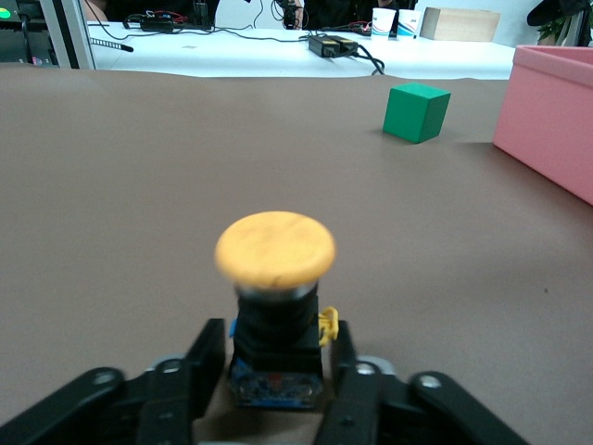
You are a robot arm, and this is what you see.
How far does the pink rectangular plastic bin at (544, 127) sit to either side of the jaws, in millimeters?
239 mm to the right

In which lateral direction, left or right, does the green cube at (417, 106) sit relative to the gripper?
Right

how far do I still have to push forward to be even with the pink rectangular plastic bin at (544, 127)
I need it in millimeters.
Around 181 mm

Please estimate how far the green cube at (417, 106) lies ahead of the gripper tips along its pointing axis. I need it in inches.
Around 8.9 in

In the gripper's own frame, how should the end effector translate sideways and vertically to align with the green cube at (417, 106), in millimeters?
133 mm to the right; 169 mm up

